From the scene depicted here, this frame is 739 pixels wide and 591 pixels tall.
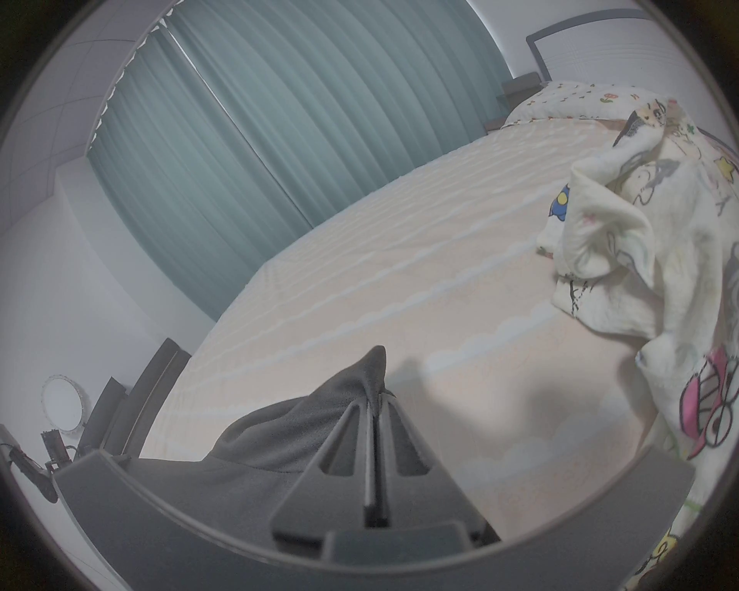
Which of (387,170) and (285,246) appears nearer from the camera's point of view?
(387,170)

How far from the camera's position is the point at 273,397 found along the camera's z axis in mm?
203

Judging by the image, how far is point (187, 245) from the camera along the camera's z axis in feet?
4.642

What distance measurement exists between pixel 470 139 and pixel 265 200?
1459 millimetres

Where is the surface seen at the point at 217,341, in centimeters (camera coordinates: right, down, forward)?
(-46.3, 14.1, 51.3)

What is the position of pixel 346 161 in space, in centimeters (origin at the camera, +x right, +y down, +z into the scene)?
(-13.8, -83.5, 109.9)

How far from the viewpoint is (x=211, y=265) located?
1567 millimetres

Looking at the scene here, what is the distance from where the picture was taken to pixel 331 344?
0.218m

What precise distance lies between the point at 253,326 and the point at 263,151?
1.245m

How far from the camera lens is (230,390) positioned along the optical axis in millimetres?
264

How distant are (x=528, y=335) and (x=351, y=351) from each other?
0.152m

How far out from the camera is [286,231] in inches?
54.75

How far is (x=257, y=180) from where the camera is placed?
1.156 meters

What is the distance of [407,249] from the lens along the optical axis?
0.281m

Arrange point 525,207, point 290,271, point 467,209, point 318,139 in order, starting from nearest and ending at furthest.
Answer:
1. point 525,207
2. point 467,209
3. point 290,271
4. point 318,139

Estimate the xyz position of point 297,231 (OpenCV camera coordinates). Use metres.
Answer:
(-0.523, -0.477, 1.385)

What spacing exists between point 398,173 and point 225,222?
136.3cm

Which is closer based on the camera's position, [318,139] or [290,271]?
[290,271]

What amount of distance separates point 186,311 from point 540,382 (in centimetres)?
261.9

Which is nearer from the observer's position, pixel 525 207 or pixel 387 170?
pixel 525 207

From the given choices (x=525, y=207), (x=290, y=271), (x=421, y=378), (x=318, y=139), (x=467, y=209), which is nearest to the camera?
(x=421, y=378)

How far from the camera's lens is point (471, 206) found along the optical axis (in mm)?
273

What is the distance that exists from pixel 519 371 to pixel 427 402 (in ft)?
0.203
